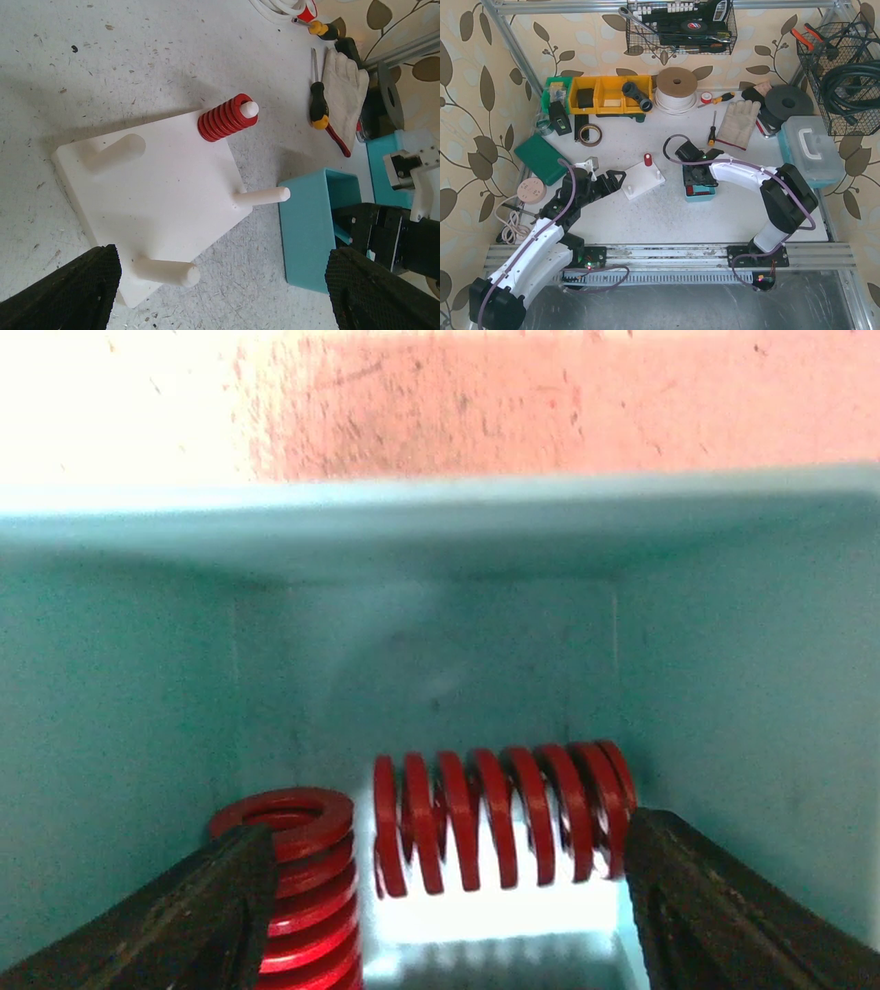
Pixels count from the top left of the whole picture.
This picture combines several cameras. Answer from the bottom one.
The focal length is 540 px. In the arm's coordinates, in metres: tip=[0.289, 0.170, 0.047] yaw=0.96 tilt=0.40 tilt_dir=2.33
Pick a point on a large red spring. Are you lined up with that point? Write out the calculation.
Large red spring: at (502, 814)
Spot straight below the gripper: (438, 828)
Gap right in the image ≈ 0.013 m
Gap up in the image ≈ 0.003 m
Image right, in the arm's axes = (cos(yaw), sin(yaw)) = (cos(0.96), sin(0.96)) = (0.574, 0.819)
Image up, in the arm's axes = (-sin(yaw), cos(yaw)) = (-0.819, 0.574)
Move = gap right * image right + gap up * image up = 0.013 * (0.574, 0.819) + 0.003 * (-0.819, 0.574) = (0.005, 0.012) m
Goal = tip + move = (0.289, 0.170) + (0.005, 0.012) = (0.294, 0.182) m
Distance to move = sqrt(0.005^2 + 0.012^2) = 0.013 m
Lined up (within 0.02 m)? 0.013 < 0.02, so yes
